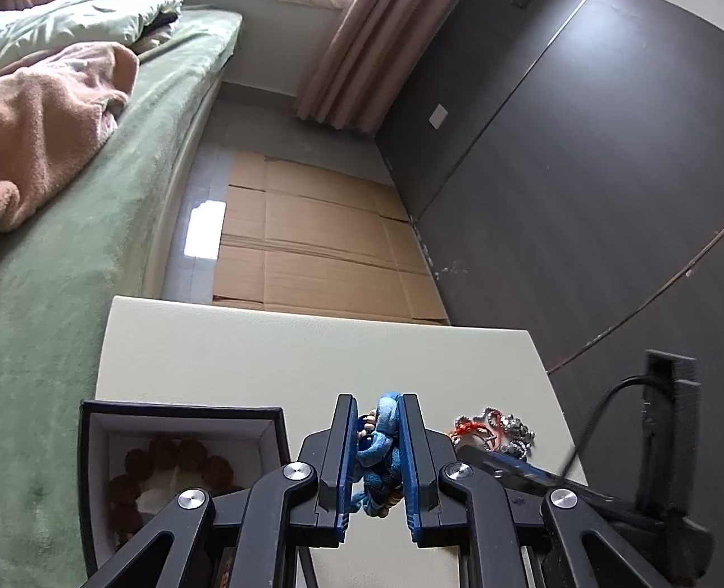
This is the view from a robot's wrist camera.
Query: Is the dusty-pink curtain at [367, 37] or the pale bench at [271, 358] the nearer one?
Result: pale bench
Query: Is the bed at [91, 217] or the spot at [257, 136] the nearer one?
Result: bed at [91, 217]
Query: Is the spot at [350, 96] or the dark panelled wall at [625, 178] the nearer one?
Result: dark panelled wall at [625, 178]
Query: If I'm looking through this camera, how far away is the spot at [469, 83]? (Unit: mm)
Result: 1049
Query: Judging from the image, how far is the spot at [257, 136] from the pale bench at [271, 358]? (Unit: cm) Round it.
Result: 128
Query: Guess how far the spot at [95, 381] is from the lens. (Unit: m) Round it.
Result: 0.17
